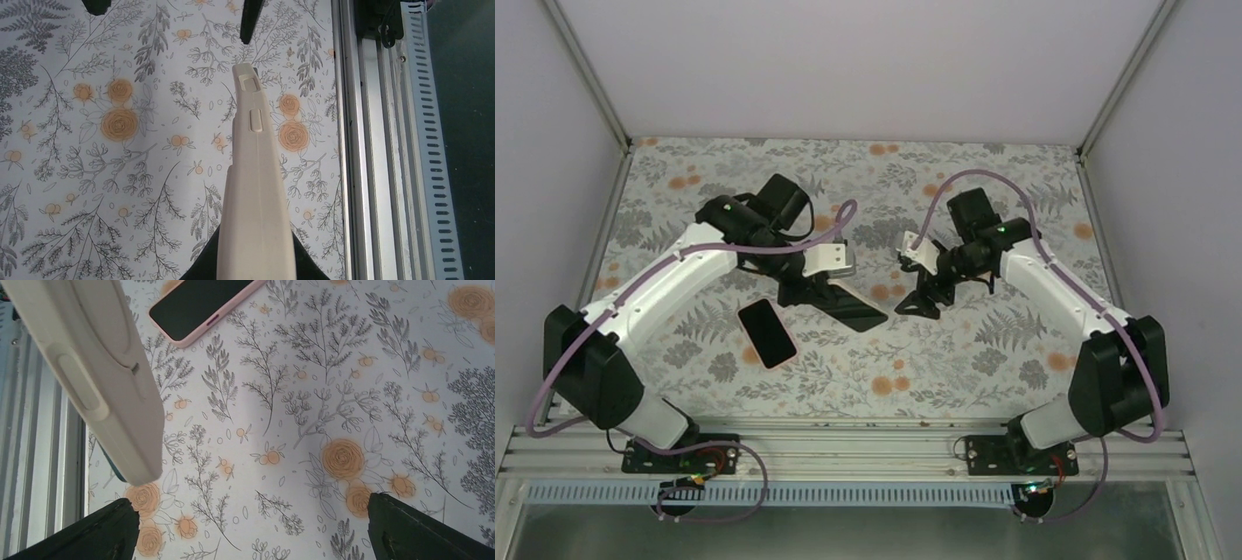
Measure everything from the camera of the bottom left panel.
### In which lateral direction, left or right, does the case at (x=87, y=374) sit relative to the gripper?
Hmm, left.

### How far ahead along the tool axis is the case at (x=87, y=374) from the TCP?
0.2 inches or so.

